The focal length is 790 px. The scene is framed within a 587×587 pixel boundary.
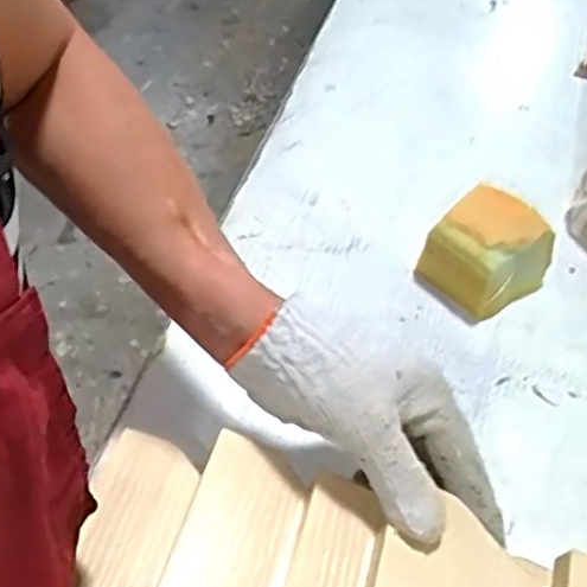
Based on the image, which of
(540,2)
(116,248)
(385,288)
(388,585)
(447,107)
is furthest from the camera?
(540,2)

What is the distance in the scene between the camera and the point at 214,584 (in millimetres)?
354

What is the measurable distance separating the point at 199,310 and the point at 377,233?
0.23 metres

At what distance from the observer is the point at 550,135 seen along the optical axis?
687 millimetres

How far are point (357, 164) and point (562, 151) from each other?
0.17 metres

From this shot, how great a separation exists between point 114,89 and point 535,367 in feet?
1.01

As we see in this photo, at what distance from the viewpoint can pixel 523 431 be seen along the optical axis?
479 mm

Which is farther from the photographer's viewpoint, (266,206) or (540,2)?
(540,2)

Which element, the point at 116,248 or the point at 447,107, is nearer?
the point at 116,248

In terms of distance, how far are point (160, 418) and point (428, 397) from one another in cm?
18.1

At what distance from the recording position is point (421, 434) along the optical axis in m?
0.38

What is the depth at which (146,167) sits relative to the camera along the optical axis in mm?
388

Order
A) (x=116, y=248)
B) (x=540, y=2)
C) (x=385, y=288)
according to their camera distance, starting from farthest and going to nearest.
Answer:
(x=540, y=2) > (x=385, y=288) > (x=116, y=248)

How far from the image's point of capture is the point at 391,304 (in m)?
0.54

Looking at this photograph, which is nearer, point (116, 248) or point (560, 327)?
point (116, 248)

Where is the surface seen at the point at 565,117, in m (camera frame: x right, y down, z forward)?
(0.238, -0.155, 0.703)

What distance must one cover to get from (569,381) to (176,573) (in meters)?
0.28

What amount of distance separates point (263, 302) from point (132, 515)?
14.7 cm

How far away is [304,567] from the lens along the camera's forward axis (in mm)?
360

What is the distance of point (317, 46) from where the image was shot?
72.8cm

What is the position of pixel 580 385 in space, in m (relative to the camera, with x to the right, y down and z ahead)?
(0.178, 0.057, 0.501)

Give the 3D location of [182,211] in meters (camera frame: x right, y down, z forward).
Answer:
(-0.056, -0.041, 0.392)

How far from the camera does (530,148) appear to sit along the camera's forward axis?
0.67m
